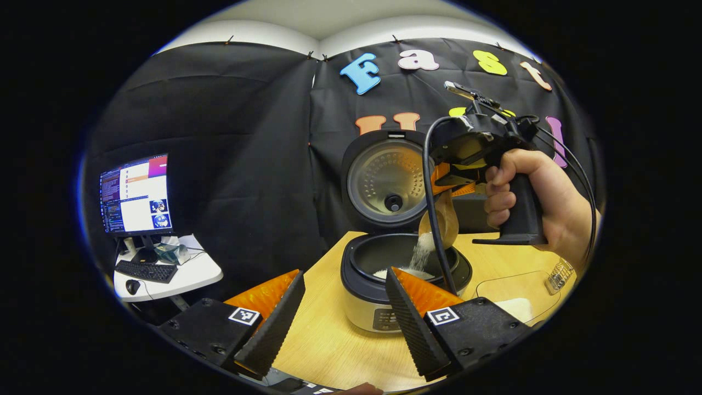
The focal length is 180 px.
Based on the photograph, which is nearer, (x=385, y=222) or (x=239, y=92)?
(x=385, y=222)

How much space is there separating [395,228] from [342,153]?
22.45 inches

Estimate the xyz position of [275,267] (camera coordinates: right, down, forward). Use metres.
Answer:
(-0.421, 0.440, 0.836)

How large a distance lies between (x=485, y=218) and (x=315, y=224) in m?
0.86

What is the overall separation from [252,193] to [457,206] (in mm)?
924

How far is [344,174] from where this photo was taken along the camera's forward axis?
1.086 ft

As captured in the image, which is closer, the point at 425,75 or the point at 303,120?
the point at 425,75

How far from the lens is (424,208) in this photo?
1.134 feet

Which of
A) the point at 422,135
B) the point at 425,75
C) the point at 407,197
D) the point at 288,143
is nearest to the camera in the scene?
the point at 422,135

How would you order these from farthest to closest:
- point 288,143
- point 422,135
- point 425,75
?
point 288,143 → point 425,75 → point 422,135

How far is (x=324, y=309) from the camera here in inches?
11.51

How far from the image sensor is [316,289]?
1.207ft

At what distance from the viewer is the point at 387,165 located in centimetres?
32.8

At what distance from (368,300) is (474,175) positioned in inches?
8.73

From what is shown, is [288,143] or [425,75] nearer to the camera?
[425,75]

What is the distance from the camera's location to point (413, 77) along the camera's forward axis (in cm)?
59.0

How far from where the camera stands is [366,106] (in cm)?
73.5

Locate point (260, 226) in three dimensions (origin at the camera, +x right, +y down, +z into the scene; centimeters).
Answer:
(-45.1, 16.0, 77.8)

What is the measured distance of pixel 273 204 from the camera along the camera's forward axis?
0.81m

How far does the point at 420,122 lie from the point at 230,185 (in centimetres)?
91.7

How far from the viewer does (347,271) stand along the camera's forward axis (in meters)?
0.24

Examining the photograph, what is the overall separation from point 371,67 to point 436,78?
357 mm

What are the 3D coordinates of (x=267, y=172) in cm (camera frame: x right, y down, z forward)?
(-40.5, -14.5, 77.2)
